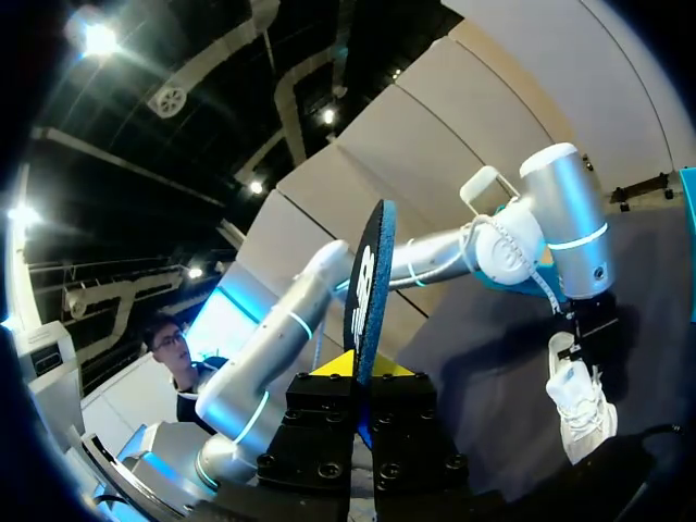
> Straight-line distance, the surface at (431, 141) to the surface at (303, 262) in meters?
1.51 m
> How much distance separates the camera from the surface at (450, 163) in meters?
1.80 m
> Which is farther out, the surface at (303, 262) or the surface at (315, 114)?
the surface at (315, 114)
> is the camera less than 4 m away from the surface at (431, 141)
yes
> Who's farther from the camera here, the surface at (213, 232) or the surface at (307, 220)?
the surface at (213, 232)
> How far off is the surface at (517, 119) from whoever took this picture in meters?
1.45 m
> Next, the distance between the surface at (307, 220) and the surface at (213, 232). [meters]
5.67 m
